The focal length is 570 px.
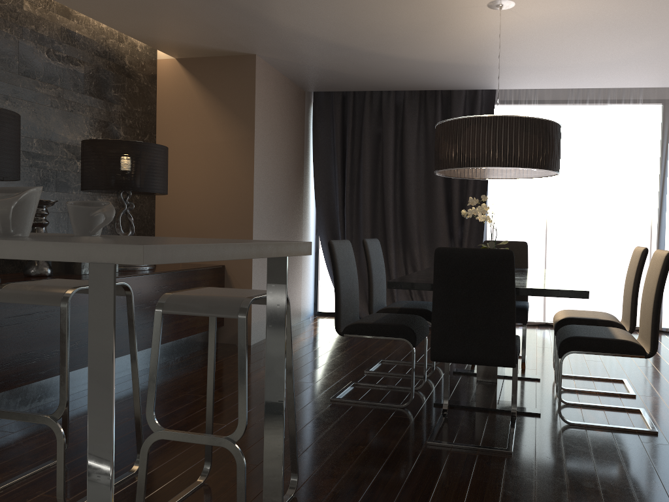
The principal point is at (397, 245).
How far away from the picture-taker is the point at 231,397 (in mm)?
3469

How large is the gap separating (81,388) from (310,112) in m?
3.84

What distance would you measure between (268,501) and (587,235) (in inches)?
204

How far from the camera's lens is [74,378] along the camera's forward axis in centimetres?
347

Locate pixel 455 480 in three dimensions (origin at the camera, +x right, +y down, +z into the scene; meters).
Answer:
(0.24, 0.98, 2.41)

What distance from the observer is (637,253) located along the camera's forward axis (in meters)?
3.80

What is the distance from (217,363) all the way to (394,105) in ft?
11.1

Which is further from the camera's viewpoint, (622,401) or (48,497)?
(622,401)

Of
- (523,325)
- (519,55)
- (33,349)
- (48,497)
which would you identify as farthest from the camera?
(519,55)

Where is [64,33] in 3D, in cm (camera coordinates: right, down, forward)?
(-240, -153, 413)

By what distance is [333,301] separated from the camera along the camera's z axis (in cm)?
679

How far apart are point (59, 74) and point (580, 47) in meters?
3.88

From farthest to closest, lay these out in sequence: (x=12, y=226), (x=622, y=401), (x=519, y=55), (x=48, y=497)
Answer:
1. (x=519, y=55)
2. (x=622, y=401)
3. (x=48, y=497)
4. (x=12, y=226)

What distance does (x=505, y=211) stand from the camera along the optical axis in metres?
6.33

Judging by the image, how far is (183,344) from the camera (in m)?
4.53

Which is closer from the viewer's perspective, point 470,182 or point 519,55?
point 519,55

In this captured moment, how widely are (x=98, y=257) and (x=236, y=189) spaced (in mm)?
3903

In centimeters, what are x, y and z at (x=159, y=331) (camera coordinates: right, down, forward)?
(-82, 29, 197)

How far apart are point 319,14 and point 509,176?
172 cm

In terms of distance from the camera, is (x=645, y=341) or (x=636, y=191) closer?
(x=645, y=341)

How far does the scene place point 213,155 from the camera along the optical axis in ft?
16.5

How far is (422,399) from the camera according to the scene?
3.54 metres

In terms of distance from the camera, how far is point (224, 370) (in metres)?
4.12
